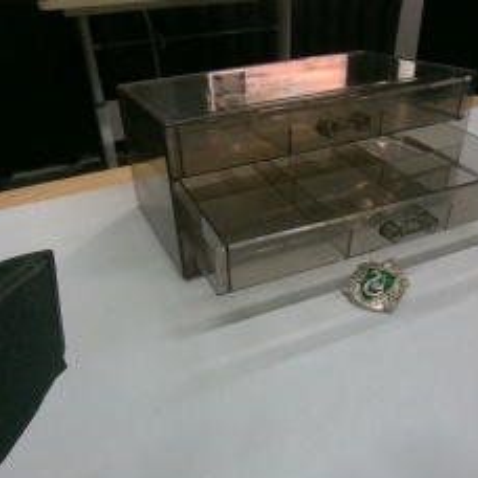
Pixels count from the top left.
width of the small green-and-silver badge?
About 3 cm
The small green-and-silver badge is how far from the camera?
About 28 cm
